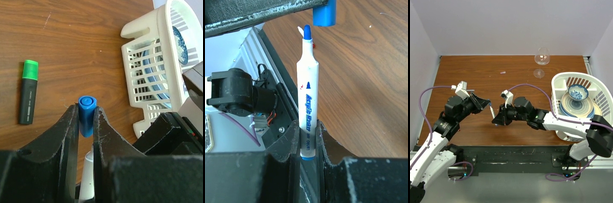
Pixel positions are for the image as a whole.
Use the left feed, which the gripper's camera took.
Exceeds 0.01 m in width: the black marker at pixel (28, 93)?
yes
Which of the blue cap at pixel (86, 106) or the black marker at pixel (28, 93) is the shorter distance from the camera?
The blue cap is closest.
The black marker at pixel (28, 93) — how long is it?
It comes to about 106 mm.
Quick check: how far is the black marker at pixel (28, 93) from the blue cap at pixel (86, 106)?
233 mm
